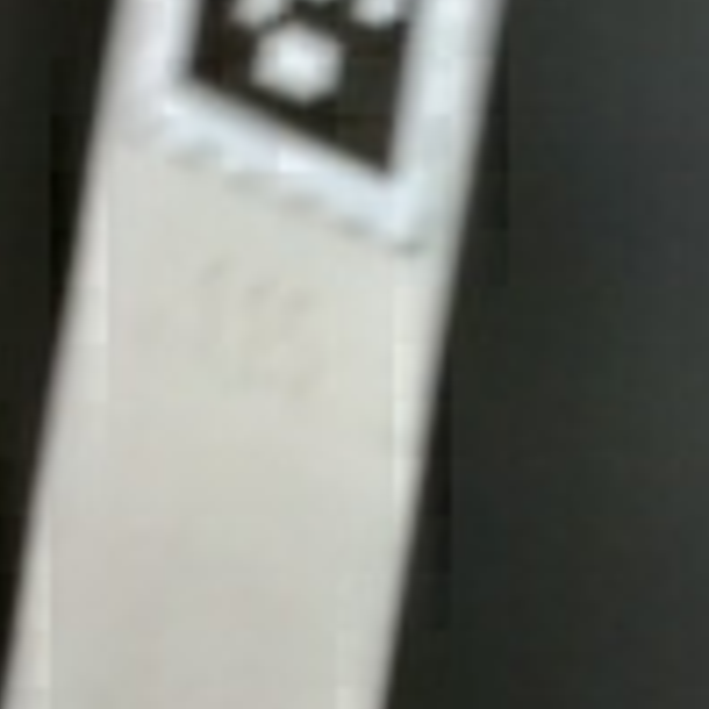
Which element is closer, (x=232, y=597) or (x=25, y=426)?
(x=232, y=597)

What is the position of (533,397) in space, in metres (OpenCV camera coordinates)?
(0.020, 0.003, 0.124)

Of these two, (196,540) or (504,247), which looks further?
(504,247)

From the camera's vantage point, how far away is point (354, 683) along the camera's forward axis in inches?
3.69

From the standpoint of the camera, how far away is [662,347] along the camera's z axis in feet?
0.41

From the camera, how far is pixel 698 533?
0.12 meters

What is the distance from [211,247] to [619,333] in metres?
0.05

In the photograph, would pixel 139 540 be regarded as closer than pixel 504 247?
Yes

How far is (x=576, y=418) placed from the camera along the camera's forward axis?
0.408 feet

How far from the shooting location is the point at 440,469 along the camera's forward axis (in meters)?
0.12

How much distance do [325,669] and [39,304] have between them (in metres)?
0.05

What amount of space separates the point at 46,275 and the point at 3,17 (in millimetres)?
17

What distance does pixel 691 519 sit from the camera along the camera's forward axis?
12.4 centimetres

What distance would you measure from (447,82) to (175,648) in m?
0.04

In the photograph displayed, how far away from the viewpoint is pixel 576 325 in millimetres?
125

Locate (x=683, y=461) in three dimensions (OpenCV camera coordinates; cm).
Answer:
(3.7, 0.7, 12.4)

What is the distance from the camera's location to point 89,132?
125 mm

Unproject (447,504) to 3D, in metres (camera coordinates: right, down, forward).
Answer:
(0.010, 0.009, 0.124)

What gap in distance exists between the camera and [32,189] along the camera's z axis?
12.4cm
